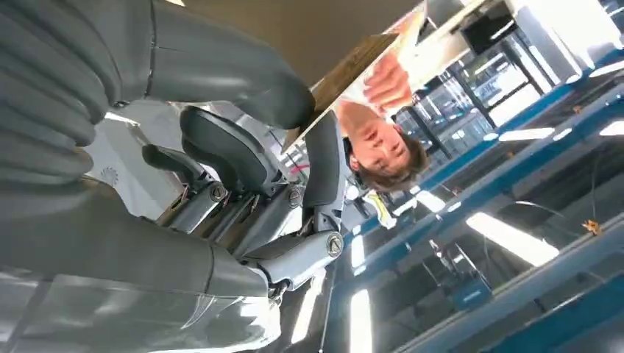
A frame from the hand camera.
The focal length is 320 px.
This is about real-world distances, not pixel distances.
Can you estimate how far the spot at pixel (397, 270) is from the spot at pixel (550, 276)? 2.18 meters
how far away is the spot at pixel (550, 276) from the camera in this shot 2.12 meters
is the spot at pixel (109, 148) closer than 0.8 meters to the camera
Write 1 for yes and 0 for no. 0
Tell me the distance from the camera to the spot at pixel (536, 287). 2.13 meters
The spot at pixel (464, 39) to the spot at pixel (241, 20), how far? 2.86 meters
